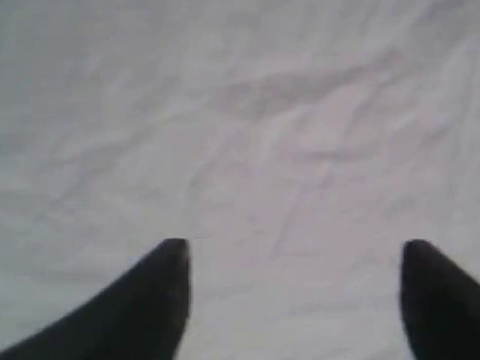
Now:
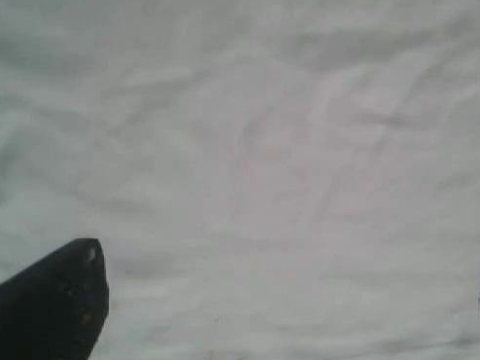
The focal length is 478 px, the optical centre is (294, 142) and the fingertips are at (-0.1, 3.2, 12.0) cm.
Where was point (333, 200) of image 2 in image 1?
[288, 238]
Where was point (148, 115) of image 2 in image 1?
[87, 182]
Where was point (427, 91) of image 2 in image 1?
[365, 123]
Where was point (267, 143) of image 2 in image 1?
[214, 193]
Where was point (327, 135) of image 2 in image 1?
[273, 178]
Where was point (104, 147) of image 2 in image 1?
[46, 221]
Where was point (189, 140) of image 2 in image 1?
[134, 201]
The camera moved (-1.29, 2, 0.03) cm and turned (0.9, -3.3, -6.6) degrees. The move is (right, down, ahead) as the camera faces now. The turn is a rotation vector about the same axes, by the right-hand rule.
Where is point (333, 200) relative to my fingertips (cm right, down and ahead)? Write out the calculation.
In image 1: (288, 238)
Lens distortion: small
Corrected for the turn = (288, 238) rotated by (-0.9, 3.3, 6.6) degrees = (304, 246)
Parallax in y = 246 - 200 = 46 px
Pixels from centre = 246 - 142 = 104 px
Depth = (focal length * move down - pixels from centre * move ahead) / parallax = (478 * 2 - 104 * 0.03) / 46 = (956 - 3.12) / 46 = 952.88 / 46 = 20.7 cm
Right of the camera = (x - centre x) * depth / focal length = (333 - 294) * 20.7 / 478 = 1.7 cm
Down from the camera = (y - centre y) * depth / focal length = (200 - 142) * 20.7 / 478 = 2.5 cm
Offset = (right, down, depth) - fingertips = (1.7, 2.5, 20.7) - (-0.1, 3.2, 12.0) = (1.8, -0.7, 8.7) cm
Would closing now pinch that exact spot? no
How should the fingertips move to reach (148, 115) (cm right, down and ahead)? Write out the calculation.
In image 1: (87, 182)
Lens distortion: small
Corrected for the turn = (87, 182) rotated by (-0.9, 3.3, 6.6) degrees = (115, 167)
Parallax in y = 167 - 115 = 52 px
Pixels from centre = 167 - 142 = 25 px
Depth = (focal length * move down - pixels from centre * move ahead) / parallax = (478 * 2 - 25 * 0.03) / 52 = (956 - 0.75) / 52 = 955.25 / 52 = 18.4 cm
Right of the camera = (x - centre x) * depth / focal length = (148 - 294) * 18.4 / 478 = -5.6 cm
Down from the camera = (y - centre y) * depth / focal length = (115 - 142) * 18.4 / 478 = -1.0 cm
Offset = (right, down, depth) - fingertips = (-5.6, -1.0, 18.4) - (-0.1, 3.2, 12.0) = (-5.5, -4.2, 6.4) cm
Would closing now pinch that exact spot? no
